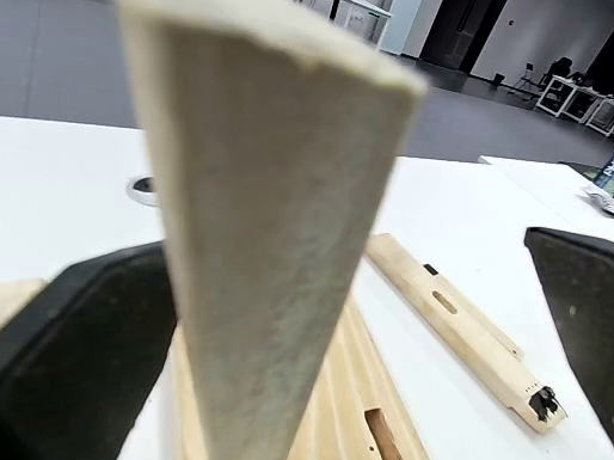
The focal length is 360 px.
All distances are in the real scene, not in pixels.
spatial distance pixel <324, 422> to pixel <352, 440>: 0.7 inches
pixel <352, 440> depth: 7.9 inches
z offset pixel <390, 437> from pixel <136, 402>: 5.3 inches
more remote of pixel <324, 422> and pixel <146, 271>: pixel <324, 422>
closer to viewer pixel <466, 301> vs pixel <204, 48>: pixel <204, 48>
